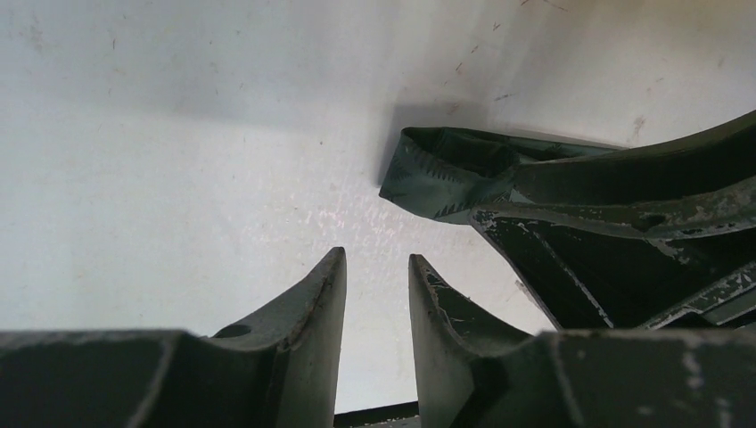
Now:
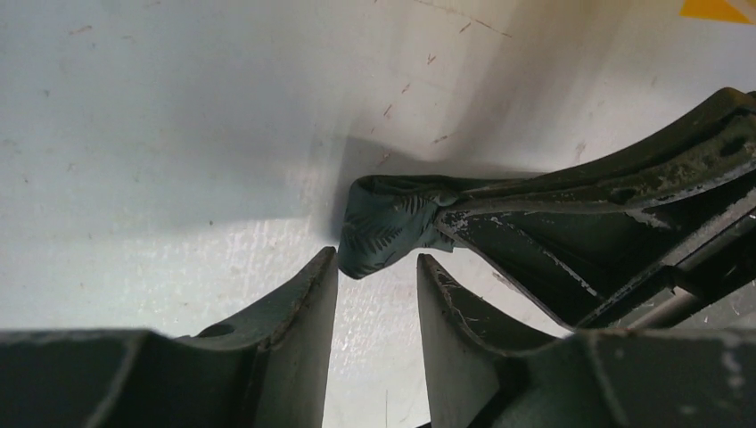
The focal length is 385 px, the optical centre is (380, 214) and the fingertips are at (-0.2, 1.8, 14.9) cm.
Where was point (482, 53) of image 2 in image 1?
[540, 24]
